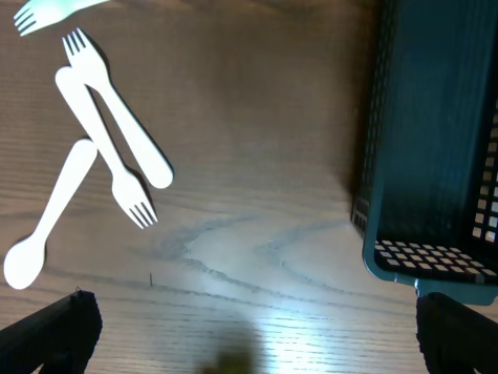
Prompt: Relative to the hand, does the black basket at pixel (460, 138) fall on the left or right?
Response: right

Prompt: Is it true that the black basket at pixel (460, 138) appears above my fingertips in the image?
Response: yes

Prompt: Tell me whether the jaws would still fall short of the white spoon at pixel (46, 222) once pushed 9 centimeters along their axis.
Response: yes

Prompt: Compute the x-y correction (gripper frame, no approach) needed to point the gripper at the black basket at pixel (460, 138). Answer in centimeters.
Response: 18.8 centimeters right, then 2.1 centimeters down

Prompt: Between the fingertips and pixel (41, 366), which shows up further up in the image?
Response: the fingertips

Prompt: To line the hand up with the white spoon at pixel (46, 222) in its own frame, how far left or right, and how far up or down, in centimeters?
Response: 19.5 centimeters left, then 9.6 centimeters down

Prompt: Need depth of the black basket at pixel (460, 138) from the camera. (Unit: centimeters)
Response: 30.6 centimeters

